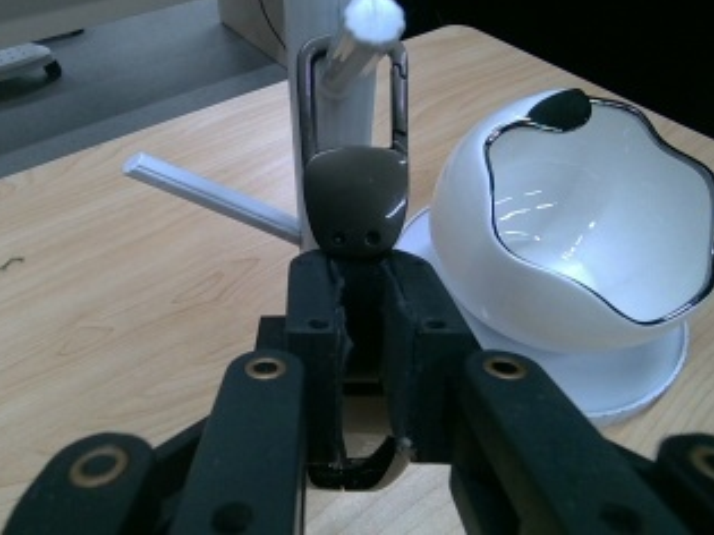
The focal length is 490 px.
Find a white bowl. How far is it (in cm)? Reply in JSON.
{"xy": [576, 209], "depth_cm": 28.6}
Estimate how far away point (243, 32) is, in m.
1.813
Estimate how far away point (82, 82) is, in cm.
161.7
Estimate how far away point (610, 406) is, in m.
0.239
